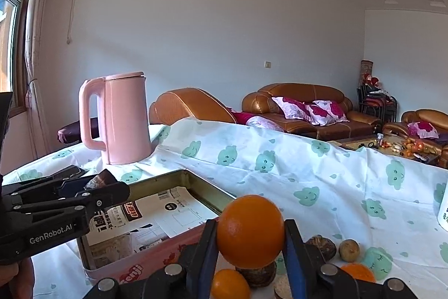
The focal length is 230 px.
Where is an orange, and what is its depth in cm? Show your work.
Pixel: (250, 229)
Edges: (217, 231), (284, 231)
Size in the image = 284 - 217 = 67 px
Real size ~ 3.2 cm
Distance from the camera = focal length * real size / size in the image = 230 * 3.2 / 67 = 11.0 cm
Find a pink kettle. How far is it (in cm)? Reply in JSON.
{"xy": [123, 122], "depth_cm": 46.6}
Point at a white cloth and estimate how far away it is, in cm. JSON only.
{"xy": [370, 197], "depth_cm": 38.7}
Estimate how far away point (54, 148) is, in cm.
169.9
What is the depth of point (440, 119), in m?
2.68
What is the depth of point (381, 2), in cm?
295.1
